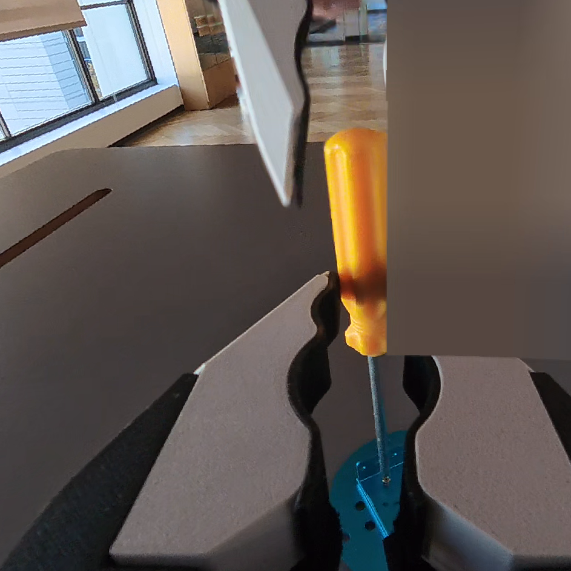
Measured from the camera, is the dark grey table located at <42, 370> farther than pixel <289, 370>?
yes
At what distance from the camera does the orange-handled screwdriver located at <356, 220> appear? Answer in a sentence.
Looking through the camera, the orange-handled screwdriver located at <356, 220> is about 5.2 in away.
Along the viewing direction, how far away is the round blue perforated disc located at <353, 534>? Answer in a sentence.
The range from the camera to the round blue perforated disc located at <353, 534> is 7.3 in.
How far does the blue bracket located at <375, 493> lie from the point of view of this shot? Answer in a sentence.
The camera depth at the blue bracket located at <375, 493> is 7.6 in.
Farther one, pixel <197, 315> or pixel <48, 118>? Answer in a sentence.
Comparing pixel <197, 315> with pixel <48, 118>, the object at greater depth is pixel <48, 118>.
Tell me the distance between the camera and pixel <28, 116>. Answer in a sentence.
Looking through the camera, pixel <28, 116> is about 189.1 in away.
